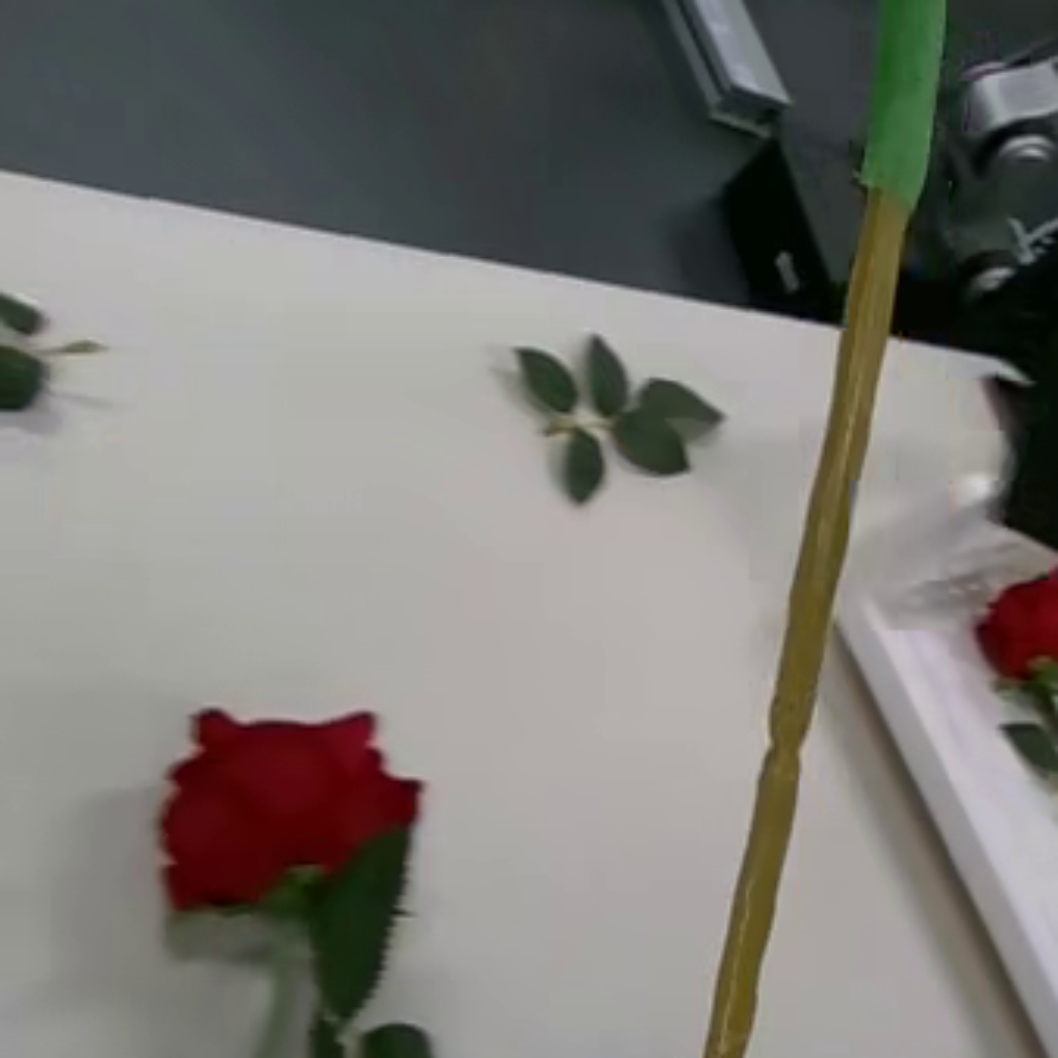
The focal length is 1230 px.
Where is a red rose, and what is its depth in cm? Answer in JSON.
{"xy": [232, 819], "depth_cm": 38.6}
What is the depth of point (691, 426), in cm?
73.0
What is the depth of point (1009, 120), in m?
2.01
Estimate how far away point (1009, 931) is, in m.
0.65
